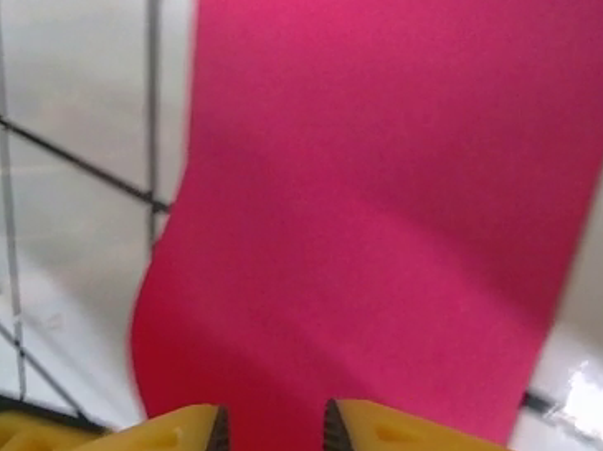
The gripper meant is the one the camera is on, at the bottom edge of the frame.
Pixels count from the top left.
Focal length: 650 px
To bring the tool in line with the pink sheet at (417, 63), nudge it right.
In the tool frame, the up-or-down offset from the tool line to the pink sheet is 43 millimetres up.
Along the gripper's pointing direction, the pink sheet lies ahead of the fingertips by 40 millimetres.
